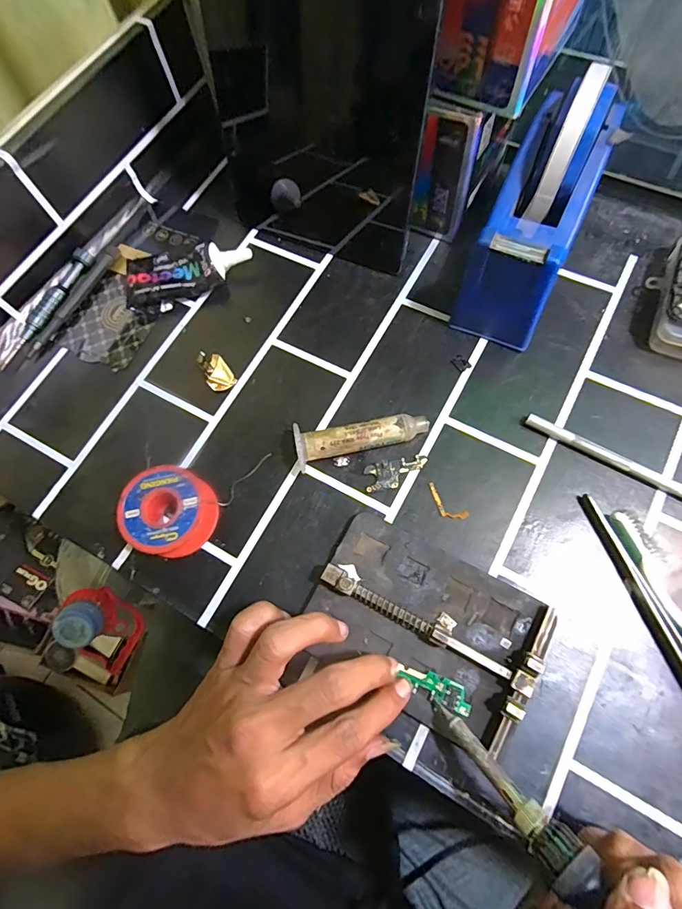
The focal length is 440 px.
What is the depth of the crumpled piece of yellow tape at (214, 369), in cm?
32.7
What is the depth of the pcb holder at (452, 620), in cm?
25.2
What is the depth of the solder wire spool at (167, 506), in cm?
28.2
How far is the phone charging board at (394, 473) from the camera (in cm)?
29.3
